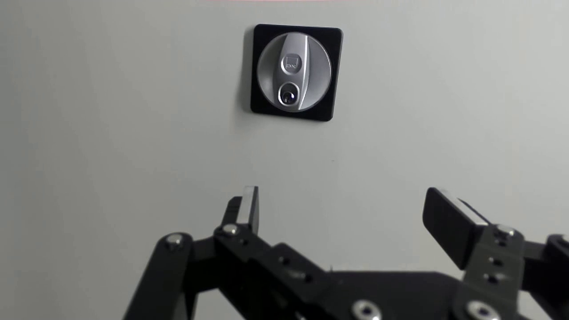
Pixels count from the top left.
[request] Give me the width of the square black plate, please. Round it.
[reply] 0.09 m
[request] At what distance from the camera does the smooth light-grey cabinet door appear? Round it.
[reply] 0.32 m
[request] Depth estimate for the round silver metal turn-handle, please. Round it.
[reply] 0.31 m
